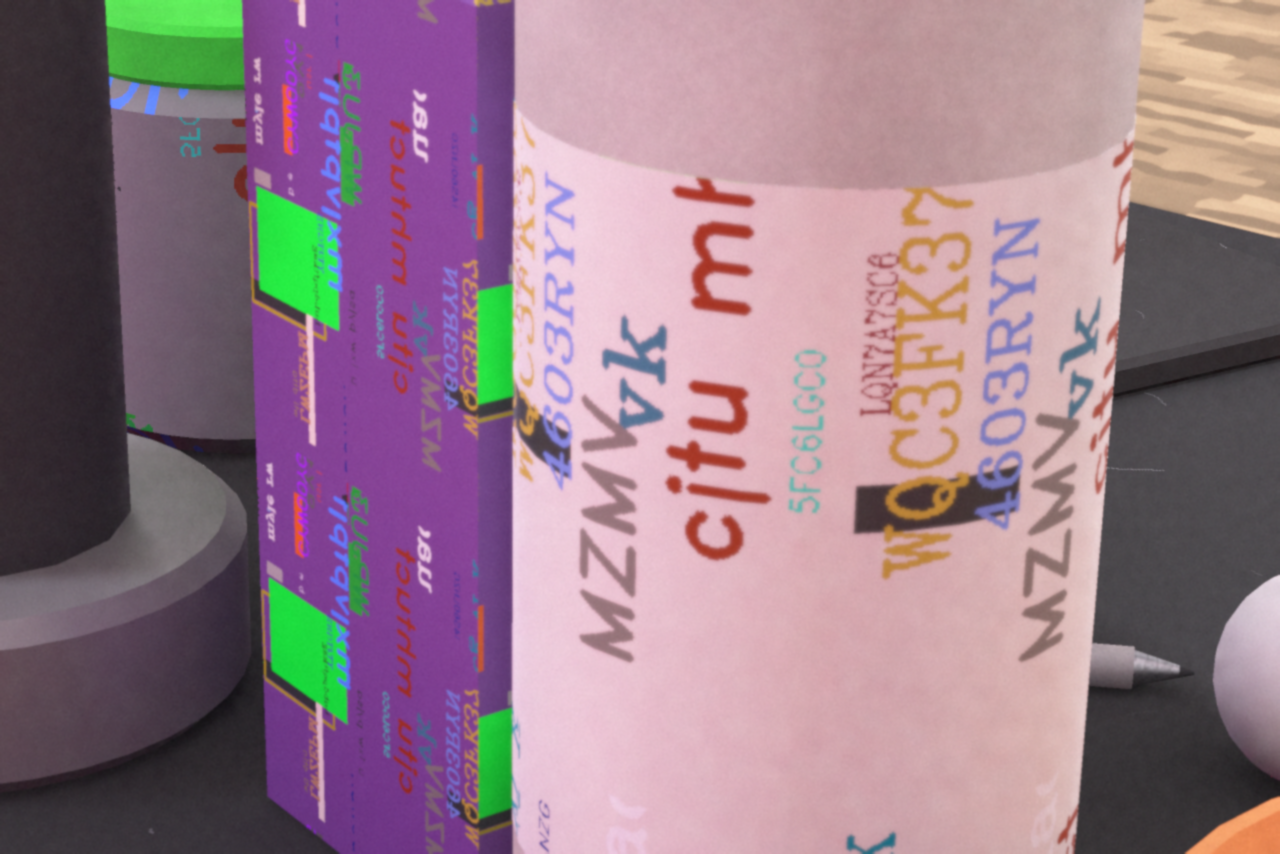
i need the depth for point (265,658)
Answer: roughly 523 mm
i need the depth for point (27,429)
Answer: roughly 534 mm
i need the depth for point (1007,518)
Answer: roughly 394 mm
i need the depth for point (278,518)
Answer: roughly 507 mm
